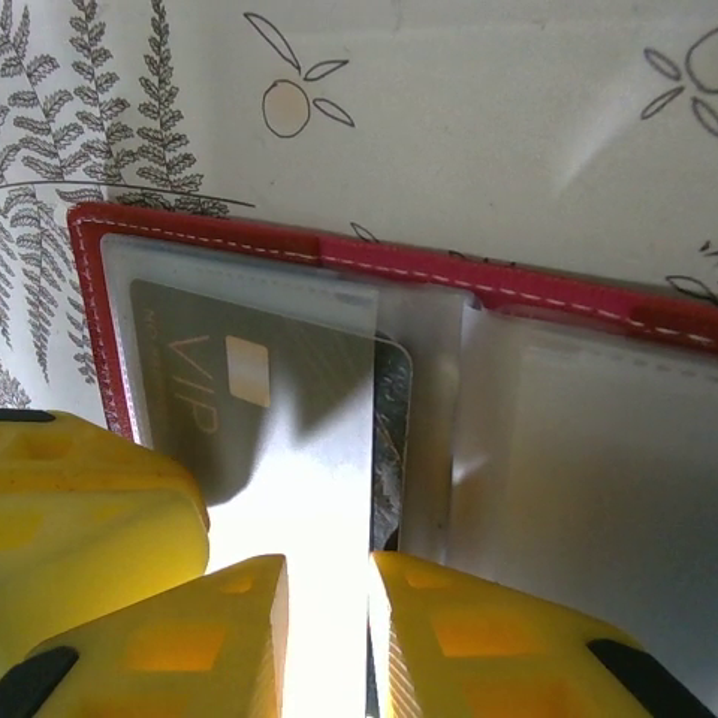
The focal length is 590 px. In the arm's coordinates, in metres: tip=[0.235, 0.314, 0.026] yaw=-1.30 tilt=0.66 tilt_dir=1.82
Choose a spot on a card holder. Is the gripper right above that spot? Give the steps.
Card holder: pixel (623, 486)
Spot straight below the gripper: (366, 544)
Error right in the image ≈ 0.035 m
Error up in the image ≈ 0.026 m
Image right, in the arm's axes = (cos(yaw), sin(yaw)) = (cos(-1.30), sin(-1.30)) = (0.267, -0.964)
Image up, in the arm's axes = (-sin(yaw), cos(yaw)) = (0.964, 0.267)
Move = error right * image right + error up * image up = 0.035 * (0.267, -0.964) + 0.026 * (0.964, 0.267) = (0.034, -0.027) m
Target = tip + move = (0.235, 0.314) + (0.034, -0.027) = (0.269, 0.287) m
Distance to move = sqrt(0.034^2 + (-0.027)^2) = 0.043 m
Lined up (within 0.02 m)? 0.043 >= 0.02, so no
